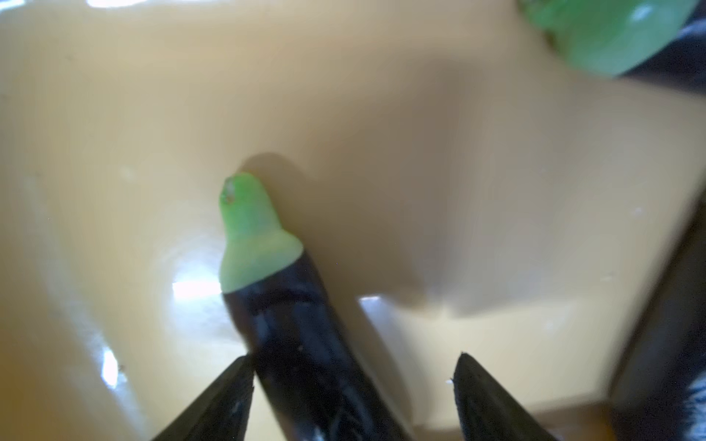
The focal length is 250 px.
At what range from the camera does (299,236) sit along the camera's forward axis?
0.091 m

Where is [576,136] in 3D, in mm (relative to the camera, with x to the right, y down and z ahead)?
(85, -31, 92)

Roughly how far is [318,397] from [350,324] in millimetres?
33

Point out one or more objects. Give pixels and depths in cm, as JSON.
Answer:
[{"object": "yellow tray", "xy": [381, 114], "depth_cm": 8.1}, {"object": "eggplant", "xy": [291, 335], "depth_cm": 7.5}]

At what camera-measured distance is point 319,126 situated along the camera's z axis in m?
0.079

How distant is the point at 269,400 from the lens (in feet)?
0.269

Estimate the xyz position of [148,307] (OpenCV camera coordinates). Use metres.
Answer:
(-0.074, 0.028, 0.092)

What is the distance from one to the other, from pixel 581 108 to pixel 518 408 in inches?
3.77

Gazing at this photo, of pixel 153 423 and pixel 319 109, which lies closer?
pixel 319 109

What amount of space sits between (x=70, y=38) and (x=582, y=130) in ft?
0.533

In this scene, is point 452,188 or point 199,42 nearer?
point 199,42

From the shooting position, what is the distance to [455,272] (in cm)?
10.5

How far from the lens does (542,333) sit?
0.124m

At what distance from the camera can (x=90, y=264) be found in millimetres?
84

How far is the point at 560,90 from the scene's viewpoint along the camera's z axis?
0.280 ft

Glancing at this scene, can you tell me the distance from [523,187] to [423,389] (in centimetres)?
10.2

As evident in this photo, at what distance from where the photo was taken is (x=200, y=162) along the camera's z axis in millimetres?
78
